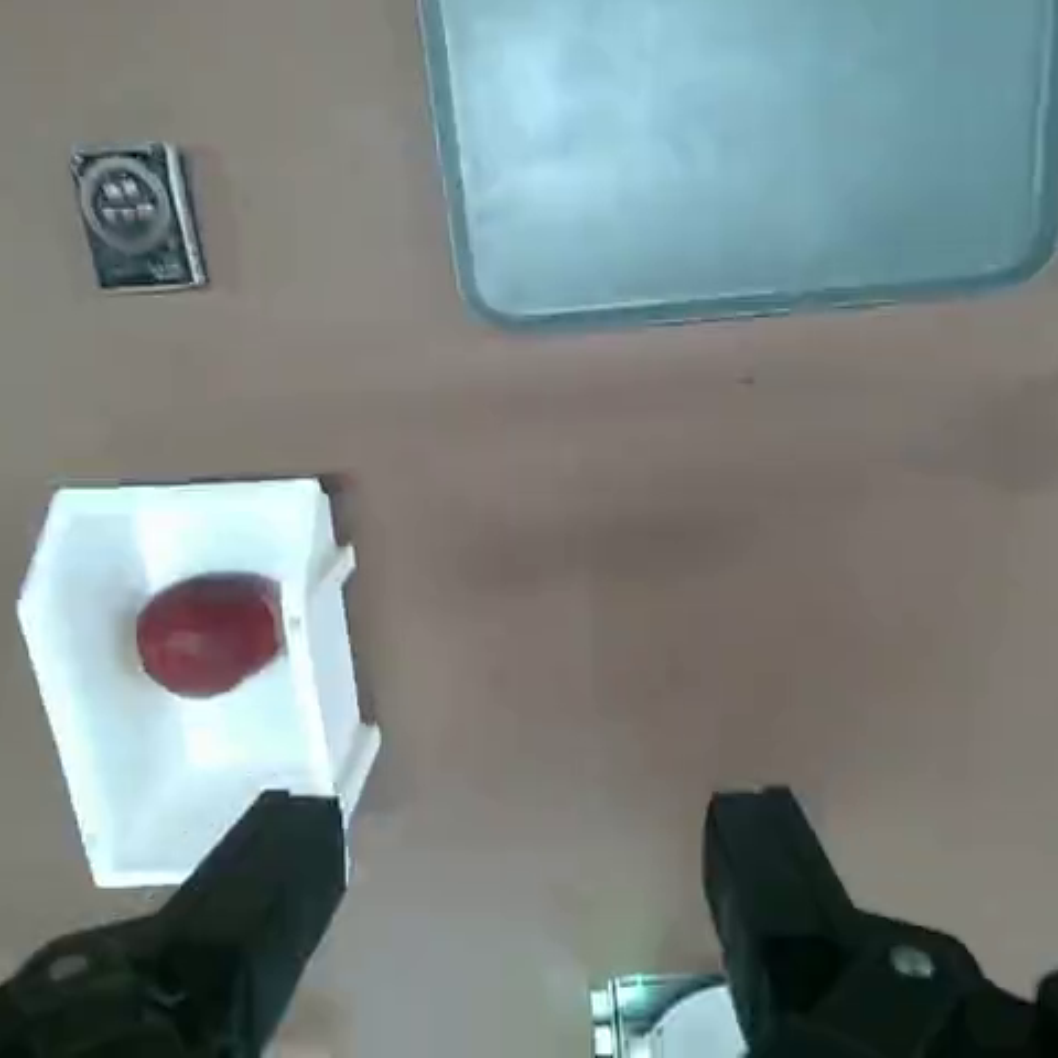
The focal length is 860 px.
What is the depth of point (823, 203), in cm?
48.8
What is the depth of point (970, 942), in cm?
67.0
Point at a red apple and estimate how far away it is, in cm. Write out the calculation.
Pixel: (208, 633)
Edges: (209, 576), (209, 695)
Apparent size = 695 - 576 = 119 px
Real size ≈ 7.3 cm
Distance = focal length * real size / apparent size = 860 * 7.3 / 119 = 52.8 cm
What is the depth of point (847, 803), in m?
0.624
